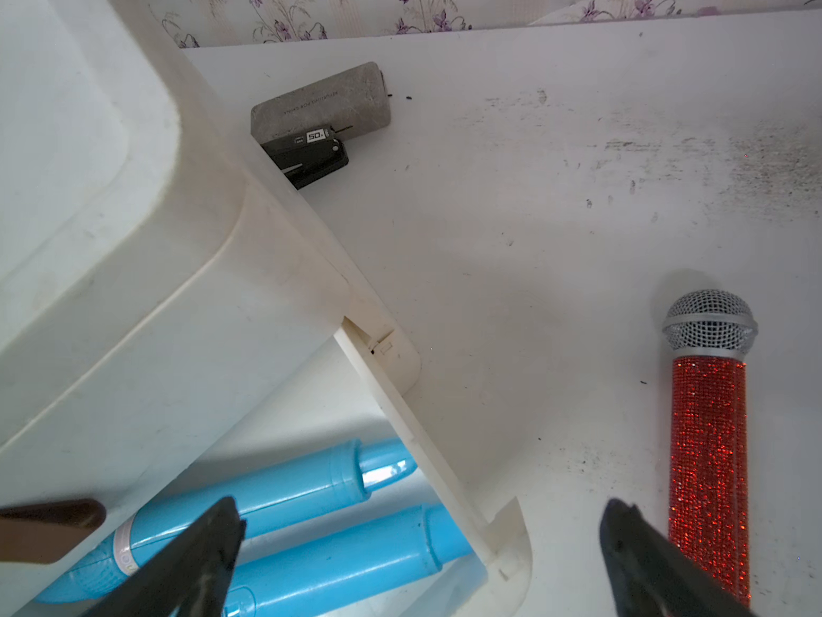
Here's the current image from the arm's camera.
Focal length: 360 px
> Report the distance the grey block lies ahead of the fingertips along the gripper's heading. No need to be exact. Tell me briefly.
Approx. 15 inches.
> how far is the grey block off the gripper centerline, left or right? No need to be exact. Tell me briefly.
Maybe 3 inches left.
> how far up or down should you move the gripper, in its own frame, to line up on the grey block? No need to be exact. Tell me briefly.
4 inches up relative to the gripper axis.
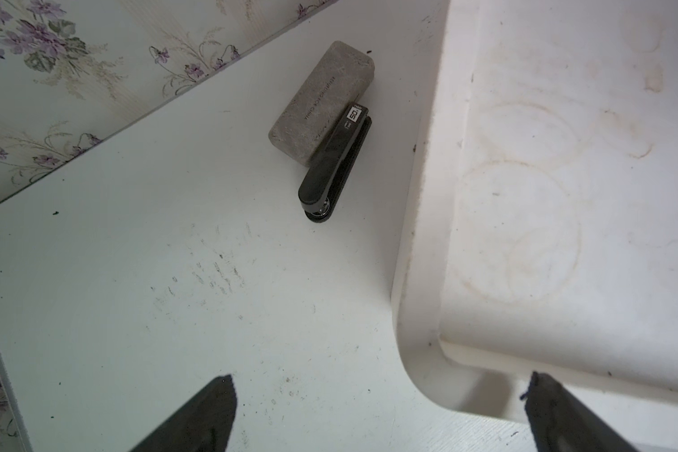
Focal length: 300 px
> Report the distance the grey rectangular block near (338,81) lies ahead of the fingertips along the gripper's heading. No need to be exact. Tell me briefly.
Approx. 15 inches.
> how far is the grey rectangular block off the gripper centerline, left or right? No need to be exact. Tell me briefly.
Maybe 2 inches left.
